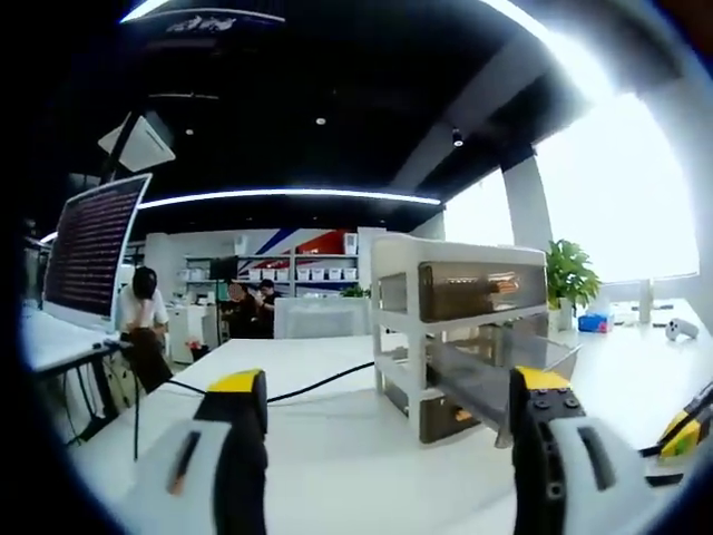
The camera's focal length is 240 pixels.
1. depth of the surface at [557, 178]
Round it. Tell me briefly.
Maybe 186 centimetres.
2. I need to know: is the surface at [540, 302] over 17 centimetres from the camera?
yes
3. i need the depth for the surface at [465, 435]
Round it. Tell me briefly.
Its depth is about 22 centimetres.
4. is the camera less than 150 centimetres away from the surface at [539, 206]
no
